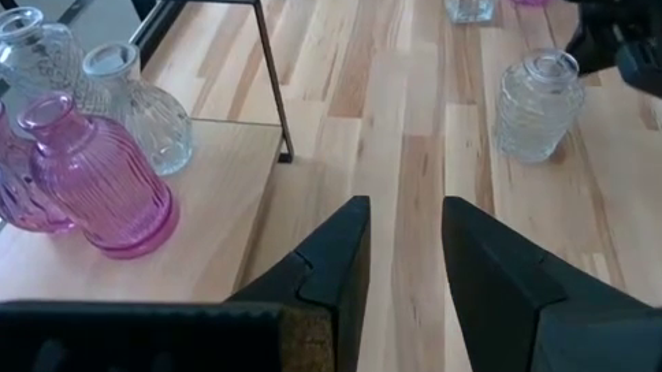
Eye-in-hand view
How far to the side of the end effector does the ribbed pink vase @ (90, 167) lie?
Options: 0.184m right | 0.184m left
0.184m left

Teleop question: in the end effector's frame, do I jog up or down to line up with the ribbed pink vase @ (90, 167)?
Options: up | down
down

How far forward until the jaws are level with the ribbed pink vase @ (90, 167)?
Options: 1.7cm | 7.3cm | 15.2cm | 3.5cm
15.2cm

